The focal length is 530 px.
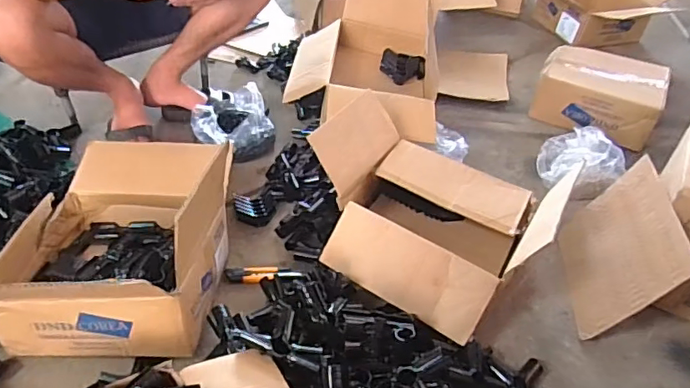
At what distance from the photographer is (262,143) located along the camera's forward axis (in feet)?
4.36

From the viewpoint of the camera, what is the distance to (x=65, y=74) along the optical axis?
1124 mm

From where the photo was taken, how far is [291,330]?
0.83 meters

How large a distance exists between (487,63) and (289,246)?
111.2cm

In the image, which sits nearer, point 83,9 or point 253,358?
point 253,358

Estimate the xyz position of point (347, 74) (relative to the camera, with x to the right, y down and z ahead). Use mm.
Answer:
(9, -355, 1579)

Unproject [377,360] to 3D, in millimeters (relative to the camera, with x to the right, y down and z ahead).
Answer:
(51, 262, 834)

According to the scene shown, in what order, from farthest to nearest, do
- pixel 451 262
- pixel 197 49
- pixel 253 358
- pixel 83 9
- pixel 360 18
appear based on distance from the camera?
pixel 360 18
pixel 197 49
pixel 83 9
pixel 451 262
pixel 253 358

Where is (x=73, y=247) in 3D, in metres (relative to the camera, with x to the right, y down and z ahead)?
(-0.522, 0.103, 1.018)

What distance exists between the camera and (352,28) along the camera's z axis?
160.4cm

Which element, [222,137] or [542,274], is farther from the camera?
[222,137]

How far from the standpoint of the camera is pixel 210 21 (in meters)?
1.35

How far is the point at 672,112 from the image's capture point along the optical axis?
190.4 cm

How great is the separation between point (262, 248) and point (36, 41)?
0.59m

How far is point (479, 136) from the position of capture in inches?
57.94

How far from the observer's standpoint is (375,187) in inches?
46.00

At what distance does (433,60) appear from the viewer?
1.47 metres

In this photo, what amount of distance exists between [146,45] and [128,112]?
0.18 m

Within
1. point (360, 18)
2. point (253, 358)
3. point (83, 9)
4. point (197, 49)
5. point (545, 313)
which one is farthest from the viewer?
point (360, 18)

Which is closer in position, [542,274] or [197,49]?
[542,274]

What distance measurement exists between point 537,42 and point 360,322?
5.143 feet

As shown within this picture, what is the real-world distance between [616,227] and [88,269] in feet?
3.36

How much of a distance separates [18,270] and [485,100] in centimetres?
132.9
